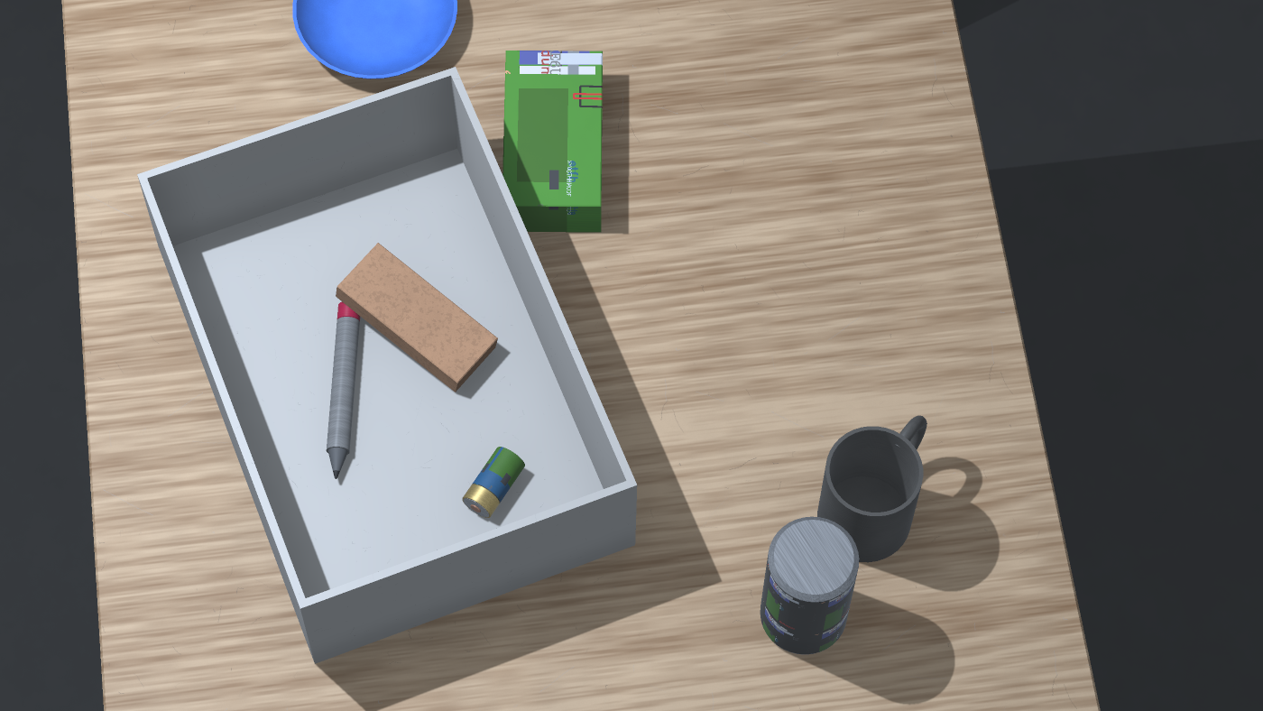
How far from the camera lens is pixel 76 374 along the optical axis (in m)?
3.09

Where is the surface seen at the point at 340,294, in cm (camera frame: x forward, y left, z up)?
(232.5, 22.8, 4.8)

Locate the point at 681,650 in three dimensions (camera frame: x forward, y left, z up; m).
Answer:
(2.239, -0.038, -0.222)

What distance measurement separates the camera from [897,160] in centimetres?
242.0

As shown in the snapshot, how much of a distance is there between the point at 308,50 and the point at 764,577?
596mm

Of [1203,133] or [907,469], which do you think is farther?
[1203,133]

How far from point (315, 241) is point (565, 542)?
351mm

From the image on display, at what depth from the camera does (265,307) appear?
7.725 feet

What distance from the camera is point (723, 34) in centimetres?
246.9

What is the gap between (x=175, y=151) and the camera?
2.42 meters

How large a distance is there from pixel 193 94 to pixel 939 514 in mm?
703

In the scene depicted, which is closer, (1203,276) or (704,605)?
(704,605)

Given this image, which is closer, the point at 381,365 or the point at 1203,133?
the point at 381,365

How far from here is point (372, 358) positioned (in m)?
2.34

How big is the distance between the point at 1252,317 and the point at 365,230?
1151 millimetres

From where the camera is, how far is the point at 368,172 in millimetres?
2395

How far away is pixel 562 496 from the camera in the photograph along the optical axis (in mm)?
2288
